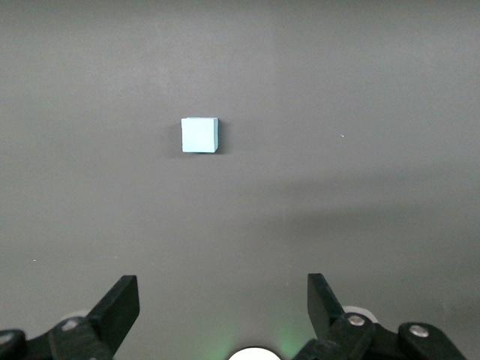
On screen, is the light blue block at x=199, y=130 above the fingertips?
Yes.
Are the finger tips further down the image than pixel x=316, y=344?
No.
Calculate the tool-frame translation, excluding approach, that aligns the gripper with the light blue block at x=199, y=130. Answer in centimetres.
Shift 6.7 cm to the left and 12.4 cm up.
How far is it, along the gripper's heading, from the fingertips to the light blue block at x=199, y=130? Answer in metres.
Still 0.365 m.
